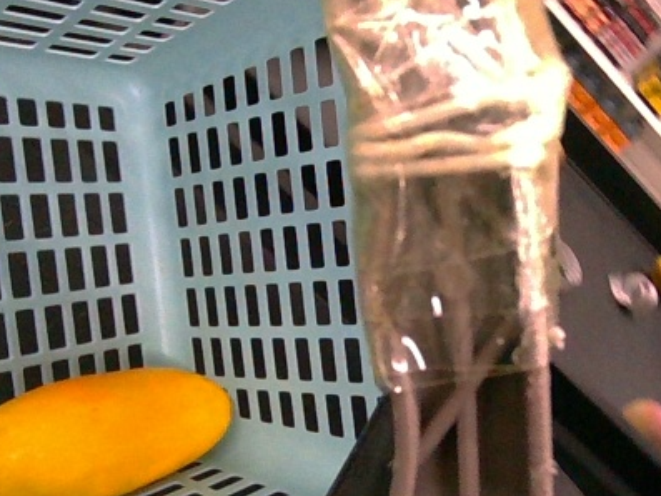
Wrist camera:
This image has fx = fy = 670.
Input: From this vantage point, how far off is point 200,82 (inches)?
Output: around 13.2 in
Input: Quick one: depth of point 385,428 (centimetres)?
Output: around 8.5 cm
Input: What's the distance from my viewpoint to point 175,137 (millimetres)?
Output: around 357 mm
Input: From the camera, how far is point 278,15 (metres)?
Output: around 0.297 m
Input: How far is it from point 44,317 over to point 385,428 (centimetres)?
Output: around 28.4 cm
